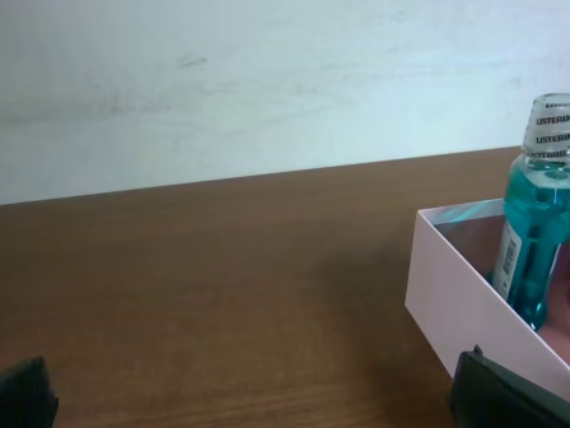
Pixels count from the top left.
if the hand moves 20 centimetres straight ahead, does it still fall short of the teal mouthwash bottle @ 543,198
no
Would you say the teal mouthwash bottle @ 543,198 is left or right of the gripper?
right
